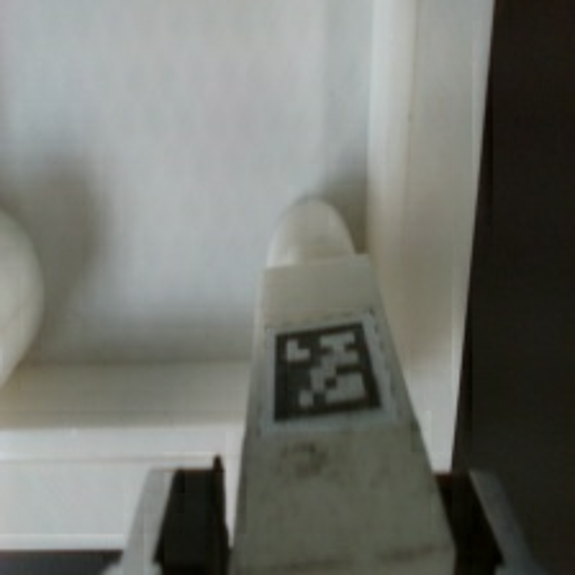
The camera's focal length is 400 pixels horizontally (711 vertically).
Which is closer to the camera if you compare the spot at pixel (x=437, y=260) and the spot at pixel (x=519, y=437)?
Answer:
The spot at pixel (x=437, y=260)
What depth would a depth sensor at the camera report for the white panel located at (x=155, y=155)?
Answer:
137 millimetres
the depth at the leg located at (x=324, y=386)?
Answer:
79 millimetres
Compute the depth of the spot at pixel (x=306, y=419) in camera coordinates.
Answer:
74 millimetres
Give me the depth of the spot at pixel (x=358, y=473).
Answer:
65 millimetres
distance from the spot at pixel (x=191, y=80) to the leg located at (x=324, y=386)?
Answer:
81 millimetres
